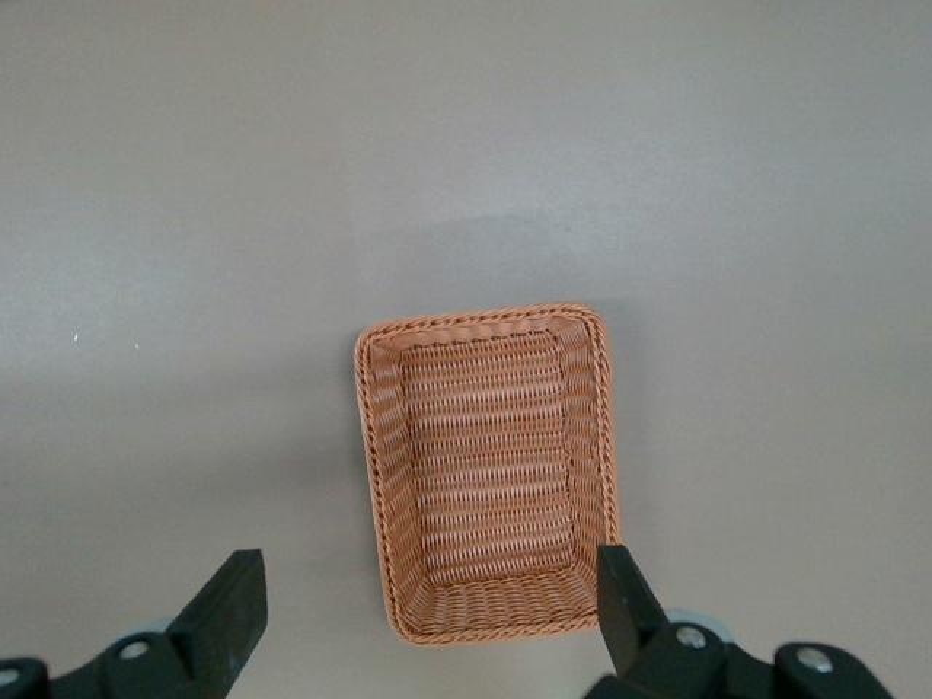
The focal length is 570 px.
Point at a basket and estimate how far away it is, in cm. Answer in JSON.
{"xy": [487, 404], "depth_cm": 60.3}
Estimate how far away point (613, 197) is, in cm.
57.9
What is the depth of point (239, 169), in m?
0.577
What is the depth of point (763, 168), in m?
0.573
